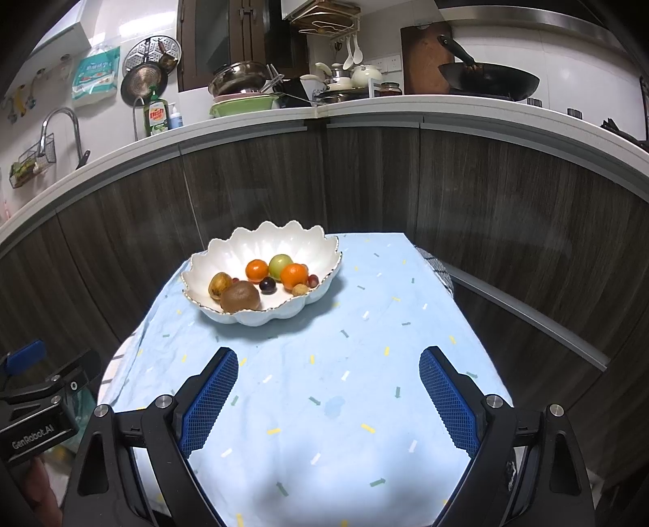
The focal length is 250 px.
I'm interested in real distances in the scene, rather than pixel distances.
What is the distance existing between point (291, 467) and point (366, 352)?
17.1 cm

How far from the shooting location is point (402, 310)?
0.370 meters

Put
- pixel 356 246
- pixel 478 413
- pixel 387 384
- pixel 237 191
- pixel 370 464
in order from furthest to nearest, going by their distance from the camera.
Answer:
pixel 237 191 > pixel 356 246 > pixel 387 384 > pixel 370 464 > pixel 478 413

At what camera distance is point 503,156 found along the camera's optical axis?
1.084 feet

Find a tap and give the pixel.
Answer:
(78,138)

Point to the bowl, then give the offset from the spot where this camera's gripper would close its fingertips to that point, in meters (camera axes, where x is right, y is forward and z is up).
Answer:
(264, 239), offset (-0.137, 0.390, 0.120)

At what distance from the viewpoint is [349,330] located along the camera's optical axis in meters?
0.348

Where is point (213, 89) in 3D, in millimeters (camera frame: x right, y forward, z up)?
(-481, 743, 792)

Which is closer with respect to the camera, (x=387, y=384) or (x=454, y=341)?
(x=387, y=384)

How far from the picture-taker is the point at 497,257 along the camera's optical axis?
428 millimetres

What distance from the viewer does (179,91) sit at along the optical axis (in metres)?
0.752

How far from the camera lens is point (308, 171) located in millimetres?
762

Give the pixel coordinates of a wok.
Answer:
(491,81)

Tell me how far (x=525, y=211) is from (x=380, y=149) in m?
0.379

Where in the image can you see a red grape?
[313, 280]

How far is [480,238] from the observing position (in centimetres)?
44.9

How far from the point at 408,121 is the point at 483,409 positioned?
1.900ft

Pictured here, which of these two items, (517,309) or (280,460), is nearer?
(280,460)

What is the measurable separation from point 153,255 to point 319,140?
0.621 meters

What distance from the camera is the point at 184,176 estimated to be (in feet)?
1.773

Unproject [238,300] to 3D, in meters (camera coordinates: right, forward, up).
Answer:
(-0.132, 0.351, -0.032)
